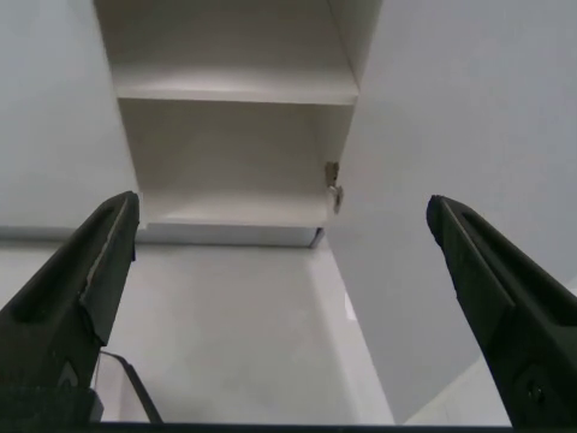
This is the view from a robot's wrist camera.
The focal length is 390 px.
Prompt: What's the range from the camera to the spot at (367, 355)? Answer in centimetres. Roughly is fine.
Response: 74 cm

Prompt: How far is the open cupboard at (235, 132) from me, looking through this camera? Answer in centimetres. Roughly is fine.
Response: 94 cm

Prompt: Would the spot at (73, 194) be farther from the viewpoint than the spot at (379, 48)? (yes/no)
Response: Yes

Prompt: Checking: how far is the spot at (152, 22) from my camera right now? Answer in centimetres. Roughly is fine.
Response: 70 cm

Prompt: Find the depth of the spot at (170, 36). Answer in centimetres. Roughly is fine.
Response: 68 cm

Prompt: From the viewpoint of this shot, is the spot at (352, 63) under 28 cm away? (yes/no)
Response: No

